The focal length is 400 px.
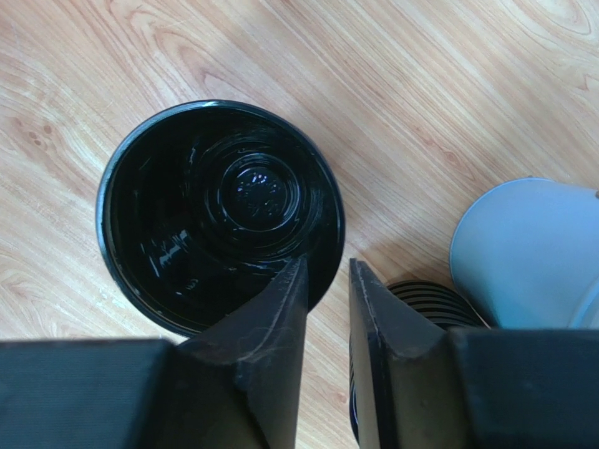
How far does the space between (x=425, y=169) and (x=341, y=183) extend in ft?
0.187

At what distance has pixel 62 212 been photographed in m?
0.283

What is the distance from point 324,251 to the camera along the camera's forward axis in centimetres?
15.8

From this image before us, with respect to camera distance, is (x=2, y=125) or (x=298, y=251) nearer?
(x=298, y=251)

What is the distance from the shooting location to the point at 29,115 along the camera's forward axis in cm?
27.1

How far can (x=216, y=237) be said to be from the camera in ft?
0.647

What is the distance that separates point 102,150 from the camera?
27.3 centimetres

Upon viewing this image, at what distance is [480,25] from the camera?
0.243 meters

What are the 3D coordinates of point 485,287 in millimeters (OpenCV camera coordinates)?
(104, 35, 217)

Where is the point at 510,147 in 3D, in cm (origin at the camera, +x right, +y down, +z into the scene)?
(14.0, -5.1, 25.7)

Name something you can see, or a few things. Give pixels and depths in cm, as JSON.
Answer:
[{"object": "takeout coffee cup", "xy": [216, 205], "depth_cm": 20.3}]

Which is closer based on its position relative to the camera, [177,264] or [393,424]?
[393,424]

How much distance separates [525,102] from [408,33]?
8.9 cm

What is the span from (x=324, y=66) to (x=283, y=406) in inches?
8.72

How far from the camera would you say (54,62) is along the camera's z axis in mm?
263

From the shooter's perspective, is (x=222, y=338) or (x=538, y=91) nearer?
(x=222, y=338)

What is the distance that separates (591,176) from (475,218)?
0.089 metres

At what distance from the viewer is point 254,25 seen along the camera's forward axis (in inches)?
9.89
